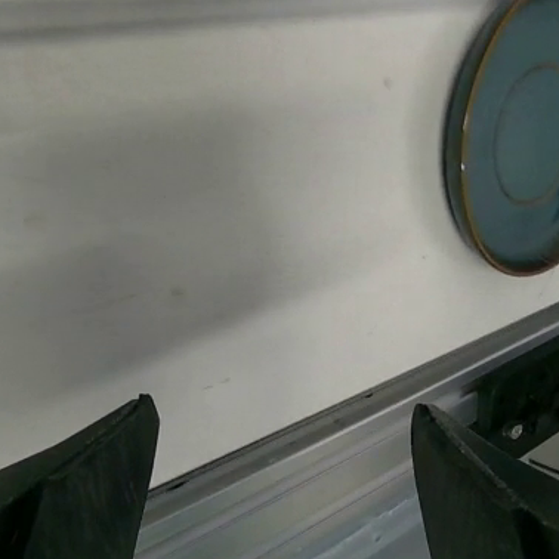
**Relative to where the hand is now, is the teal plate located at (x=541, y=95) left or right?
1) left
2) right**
2)

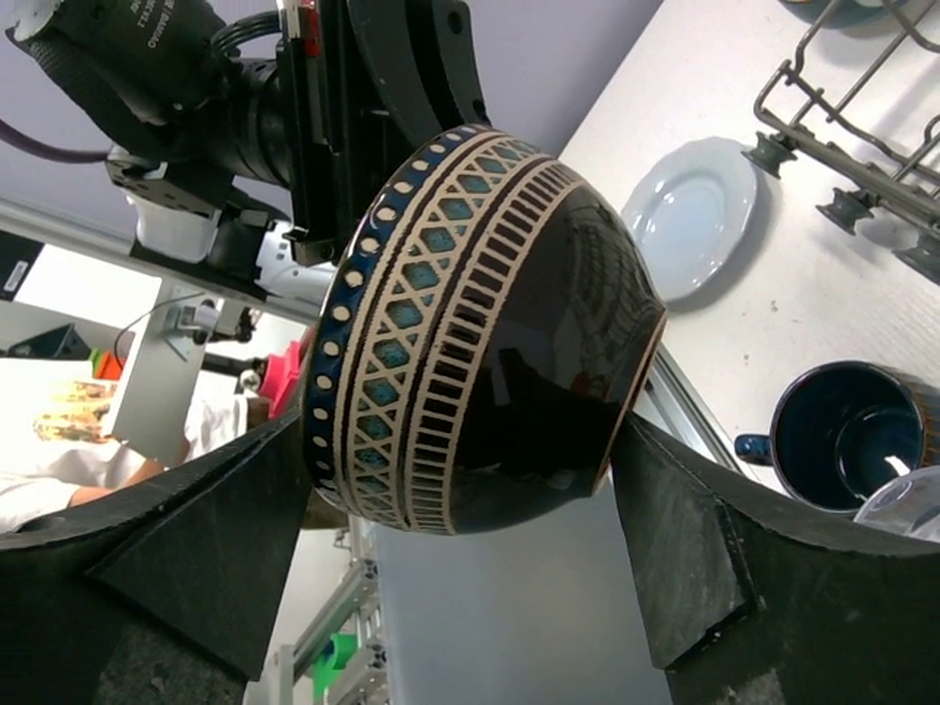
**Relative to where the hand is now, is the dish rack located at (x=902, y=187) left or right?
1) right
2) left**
1)

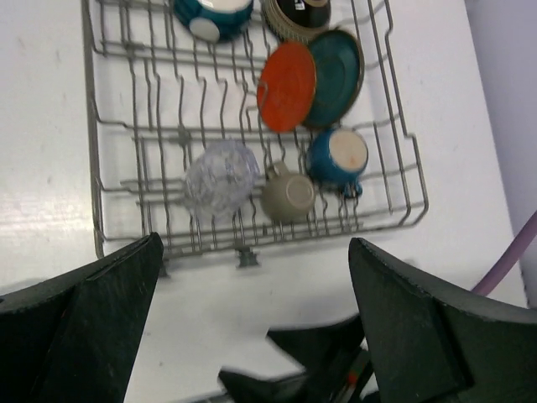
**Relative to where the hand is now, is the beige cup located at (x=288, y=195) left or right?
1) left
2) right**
2)

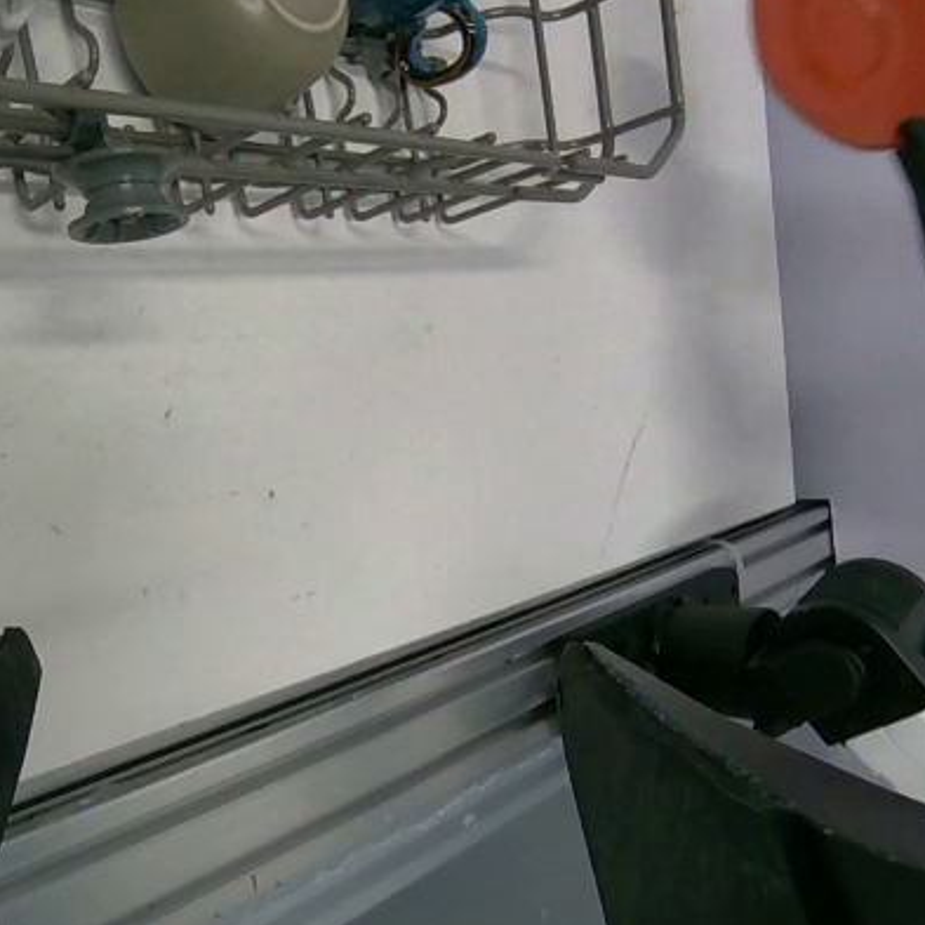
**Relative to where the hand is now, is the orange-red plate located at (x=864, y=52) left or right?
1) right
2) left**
1)

